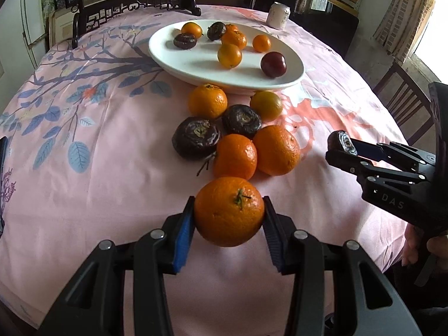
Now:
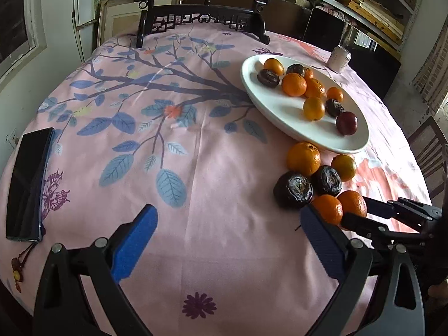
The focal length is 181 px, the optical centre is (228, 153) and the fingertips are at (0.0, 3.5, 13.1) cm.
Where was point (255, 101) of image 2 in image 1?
[159, 62]
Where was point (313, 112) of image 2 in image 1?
[227, 59]
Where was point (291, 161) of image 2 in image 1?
[191, 107]
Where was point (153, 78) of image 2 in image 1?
[80, 71]
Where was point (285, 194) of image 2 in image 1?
[182, 141]
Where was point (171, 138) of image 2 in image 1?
[83, 114]
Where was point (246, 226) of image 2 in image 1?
[142, 181]
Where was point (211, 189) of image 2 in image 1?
[111, 150]
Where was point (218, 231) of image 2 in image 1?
[114, 189]
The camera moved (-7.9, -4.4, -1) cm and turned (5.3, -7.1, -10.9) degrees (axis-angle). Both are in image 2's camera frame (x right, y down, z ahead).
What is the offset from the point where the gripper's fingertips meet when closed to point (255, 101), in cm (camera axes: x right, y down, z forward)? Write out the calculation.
Same point in image 1: (159, 62)
Lens distortion: too large to triangulate
Depth ≈ 22.1 cm
Right of the camera ≈ 3.5 cm
Down from the camera ≈ -6.7 cm
From the fingertips = (right, down, depth) − fingertips = (3.5, -6.7, 22.1) − (0.0, 3.5, 13.1) = (3.5, -10.2, 9.0) cm
Would the fingertips close on that exact spot? no
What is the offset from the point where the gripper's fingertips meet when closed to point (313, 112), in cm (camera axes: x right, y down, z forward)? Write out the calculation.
Same point in image 1: (227, 59)
Lens distortion: too large to triangulate
Depth ≈ 24.9 cm
Right of the camera ≈ 12.9 cm
Down from the camera ≈ -6.2 cm
From the fingertips = (right, down, depth) − fingertips = (12.9, -6.2, 24.9) − (0.0, 3.5, 13.1) = (12.9, -9.7, 11.8) cm
Would the fingertips close on that exact spot? no
